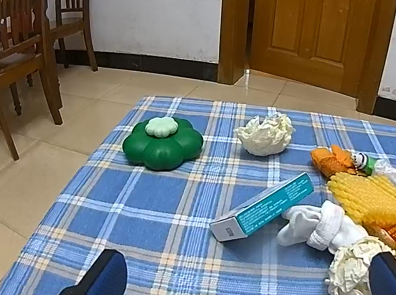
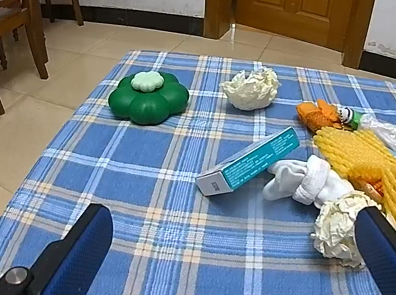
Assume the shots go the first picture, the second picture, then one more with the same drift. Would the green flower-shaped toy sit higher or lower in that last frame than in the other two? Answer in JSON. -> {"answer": "higher"}
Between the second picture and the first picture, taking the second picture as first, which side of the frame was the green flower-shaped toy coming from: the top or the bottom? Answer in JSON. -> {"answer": "the top"}
